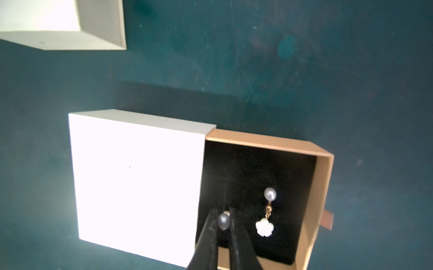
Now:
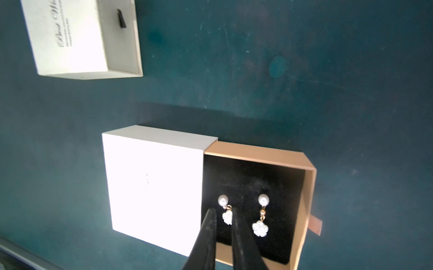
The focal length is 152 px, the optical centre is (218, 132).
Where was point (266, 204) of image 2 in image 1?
[273, 199]
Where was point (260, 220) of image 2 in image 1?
[265, 217]
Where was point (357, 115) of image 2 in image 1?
[365, 103]
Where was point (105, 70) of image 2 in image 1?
[76, 30]
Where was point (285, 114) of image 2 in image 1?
[292, 100]
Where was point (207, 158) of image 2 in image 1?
[208, 146]
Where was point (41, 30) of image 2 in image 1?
out of view
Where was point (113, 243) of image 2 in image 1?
[79, 256]
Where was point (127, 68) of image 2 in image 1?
[107, 35]
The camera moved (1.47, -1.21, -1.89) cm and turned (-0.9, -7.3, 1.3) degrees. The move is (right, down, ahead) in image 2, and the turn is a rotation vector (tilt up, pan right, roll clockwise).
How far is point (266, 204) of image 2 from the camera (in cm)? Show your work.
Match in image 1: (273, 199)
Lens distortion: small, but non-square pixels can throw off triangulation
Depth ≈ 12.1 cm
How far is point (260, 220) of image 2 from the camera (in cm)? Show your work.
Match in image 1: (265, 217)
Lens distortion: small, but non-square pixels can throw off triangulation
Depth ≈ 12.7 cm
